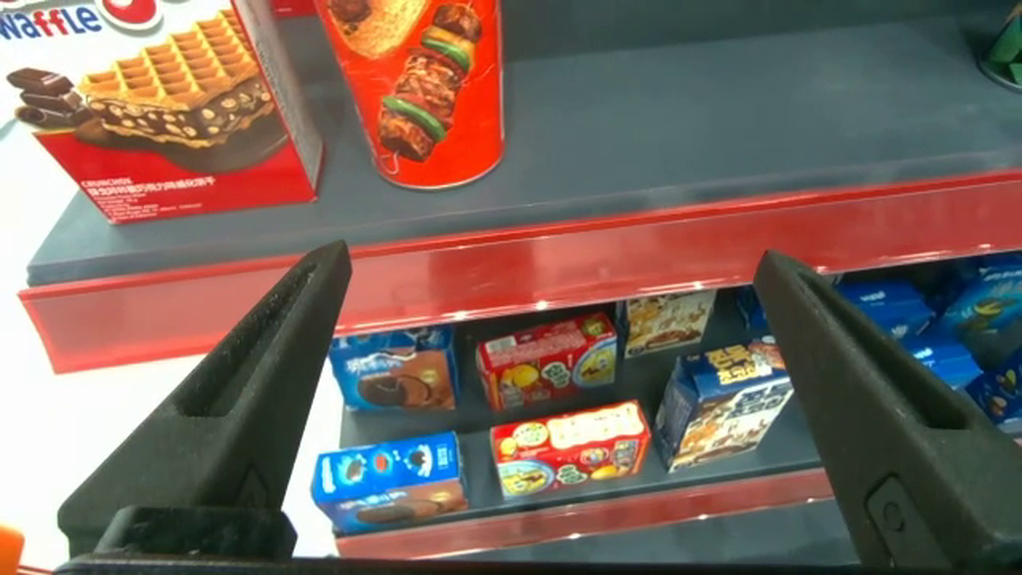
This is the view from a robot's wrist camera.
**Measured horizontally, which side edge of the photo is a shorter distance from the waffle box at (150, 90): right or left?
A) right B) left**
B

**If the camera wanted to lean toward the waffle box at (150, 90), which way would it lean, left or right?
A) left B) right**
A

